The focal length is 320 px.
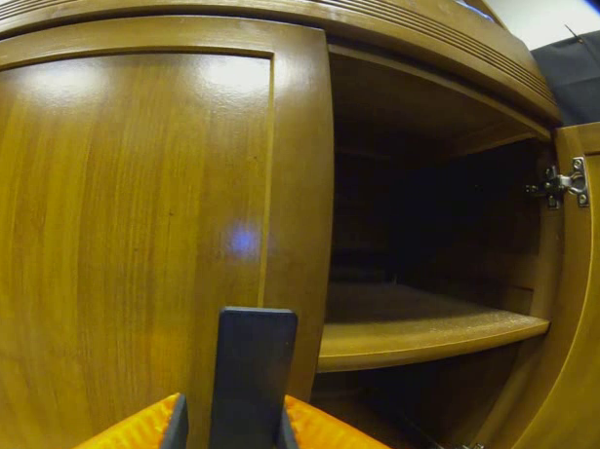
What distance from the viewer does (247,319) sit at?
0.355ft

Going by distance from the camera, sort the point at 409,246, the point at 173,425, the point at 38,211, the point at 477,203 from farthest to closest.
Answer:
the point at 409,246 → the point at 477,203 → the point at 38,211 → the point at 173,425

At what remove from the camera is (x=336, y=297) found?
38.2cm

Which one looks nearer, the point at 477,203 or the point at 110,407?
the point at 110,407

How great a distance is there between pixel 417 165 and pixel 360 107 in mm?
257

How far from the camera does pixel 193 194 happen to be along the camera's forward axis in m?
0.142

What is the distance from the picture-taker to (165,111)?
0.138m

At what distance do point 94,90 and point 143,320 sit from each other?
0.144 metres

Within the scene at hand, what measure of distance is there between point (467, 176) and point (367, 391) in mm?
514

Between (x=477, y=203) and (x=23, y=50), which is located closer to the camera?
(x=23, y=50)

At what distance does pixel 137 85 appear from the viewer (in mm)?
134

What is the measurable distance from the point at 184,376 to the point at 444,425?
43.1 centimetres

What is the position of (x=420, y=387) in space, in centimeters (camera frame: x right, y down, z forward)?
(22.0, 29.6, 43.1)

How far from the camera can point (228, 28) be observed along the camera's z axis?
148 mm

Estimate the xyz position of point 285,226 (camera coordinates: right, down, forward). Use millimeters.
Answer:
(-7, 1, 153)

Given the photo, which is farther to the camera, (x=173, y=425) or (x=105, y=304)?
(x=105, y=304)

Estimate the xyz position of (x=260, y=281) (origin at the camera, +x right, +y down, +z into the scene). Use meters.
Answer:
(-0.019, 0.032, 0.150)

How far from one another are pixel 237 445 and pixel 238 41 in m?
0.234

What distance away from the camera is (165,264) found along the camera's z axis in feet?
0.450

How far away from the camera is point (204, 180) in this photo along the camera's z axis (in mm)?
144

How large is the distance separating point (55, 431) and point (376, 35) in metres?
0.374

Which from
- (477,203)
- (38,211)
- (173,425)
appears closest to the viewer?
(173,425)

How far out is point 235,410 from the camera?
0.104 meters
